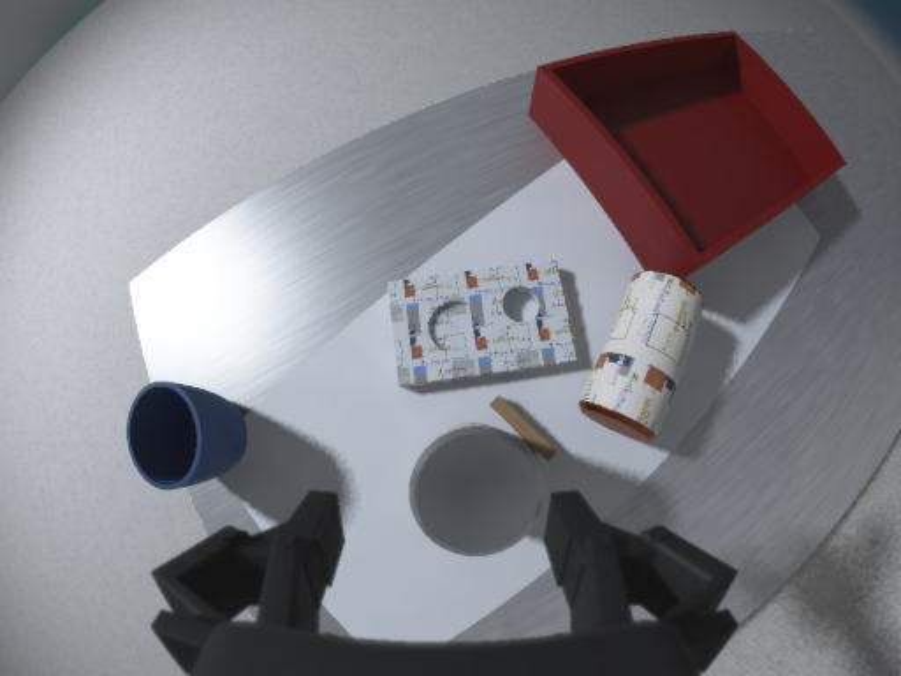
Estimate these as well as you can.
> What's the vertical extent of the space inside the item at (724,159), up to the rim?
62 millimetres
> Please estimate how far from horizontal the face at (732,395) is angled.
0 deg
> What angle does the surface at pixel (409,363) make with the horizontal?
0 deg
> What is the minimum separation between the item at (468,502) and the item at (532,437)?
9 millimetres
